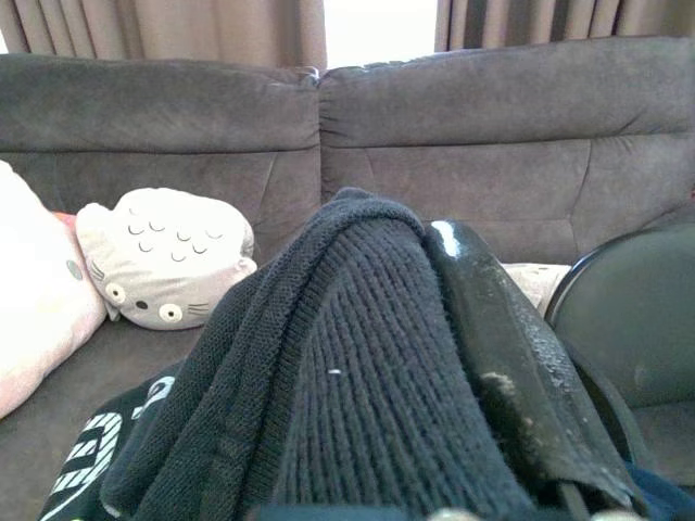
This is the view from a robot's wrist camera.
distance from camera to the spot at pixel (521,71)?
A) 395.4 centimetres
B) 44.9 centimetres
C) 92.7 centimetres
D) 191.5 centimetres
C) 92.7 centimetres
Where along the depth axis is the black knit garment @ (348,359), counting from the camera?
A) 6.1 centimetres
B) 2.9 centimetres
A) 6.1 centimetres
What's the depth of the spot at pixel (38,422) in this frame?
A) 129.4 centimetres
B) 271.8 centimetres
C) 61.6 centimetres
C) 61.6 centimetres
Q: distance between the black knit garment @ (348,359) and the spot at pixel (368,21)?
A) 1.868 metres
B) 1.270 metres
B) 1.270 metres
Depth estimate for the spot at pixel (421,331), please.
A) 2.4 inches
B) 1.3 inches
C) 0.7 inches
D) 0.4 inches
A) 2.4 inches
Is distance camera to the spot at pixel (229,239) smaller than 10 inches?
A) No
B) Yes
A) No
